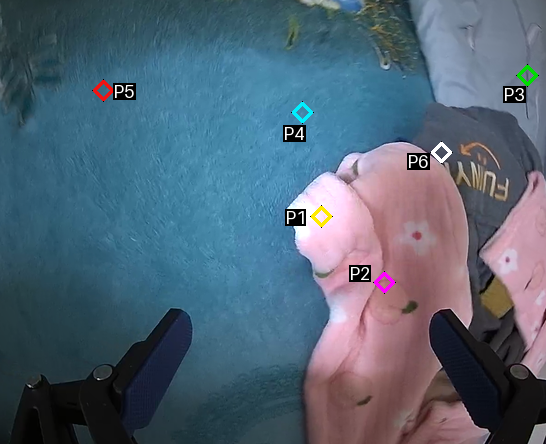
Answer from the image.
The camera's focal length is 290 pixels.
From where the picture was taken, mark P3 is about 40.2cm away.
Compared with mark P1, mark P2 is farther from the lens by 4.4cm.
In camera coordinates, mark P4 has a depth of 25.1cm.
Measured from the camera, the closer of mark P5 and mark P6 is mark P5.
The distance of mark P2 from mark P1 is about 9.6cm.
